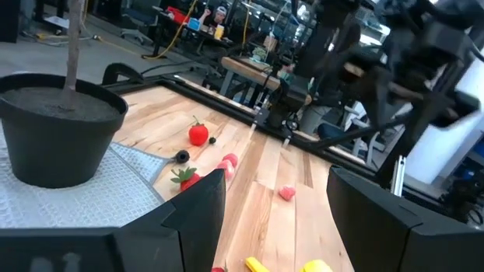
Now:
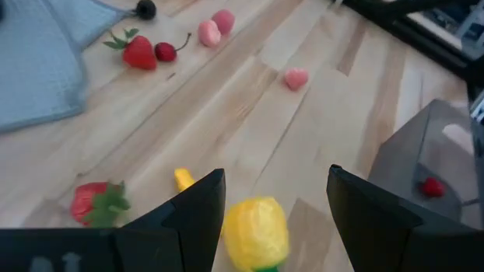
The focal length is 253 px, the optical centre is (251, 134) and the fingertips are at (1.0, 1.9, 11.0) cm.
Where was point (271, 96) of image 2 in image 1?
[276, 206]
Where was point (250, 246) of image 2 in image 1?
out of view
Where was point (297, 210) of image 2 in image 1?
out of view
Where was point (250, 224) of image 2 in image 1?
out of view
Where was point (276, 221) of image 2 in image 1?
out of view
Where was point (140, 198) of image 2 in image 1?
out of view
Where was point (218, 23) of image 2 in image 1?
[231, 162]
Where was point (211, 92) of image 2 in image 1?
[240, 207]
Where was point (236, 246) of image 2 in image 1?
out of view
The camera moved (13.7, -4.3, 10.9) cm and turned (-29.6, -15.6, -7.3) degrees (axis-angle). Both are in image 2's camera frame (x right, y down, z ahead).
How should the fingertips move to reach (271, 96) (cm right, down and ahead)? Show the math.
Same point in image 1: (276, 206)
Lens distortion: small
Corrected for the turn = (276, 206) rotated by (29.6, 15.6, 7.3) degrees = (348, 80)
Parallax in x = 348 − 271 = 77 px
Pixels from centre = 348 − 251 = 97 px
Depth = (focal length × move right − pixels from centre × move ahead) / parallax = (253 × 13.7 − 97 × 10.9) / 77 = (3466.1 − 1057.3) / 77 = 2408.8 / 77 = 31.3 cm
Right of the camera = (x − centre x) × depth / focal length = (271 − 251) × 31.3 / 253 = 2.5 cm
Down from the camera = (y − centre y) × depth / focal length = (96 − 134) × 31.3 / 253 = -4.7 cm
From the fingertips = (right, down, depth) − fingertips = (2.5, -4.7, 31.3) − (1.0, 1.9, 11.0) = (1.5, -6.6, 20.3) cm
Is that point where the fingertips would close? no
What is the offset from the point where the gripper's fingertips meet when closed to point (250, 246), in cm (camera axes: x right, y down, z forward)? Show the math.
Same point in image 1: out of view, so can't triangulate
Estimated depth ≈ 17.2 cm
Right of the camera = (x − centre x) × depth / focal length = (250 − 251) × 17.2 / 253 = -0.1 cm
Down from the camera = (y − centre y) × depth / focal length = (246 − 134) × 17.2 / 253 = 7.6 cm
From the fingertips = (right, down, depth) − fingertips = (-0.1, 7.6, 17.2) − (1.0, 1.9, 11.0) = (-1.1, 5.7, 6.2) cm
Is that point where the fingertips would close? no
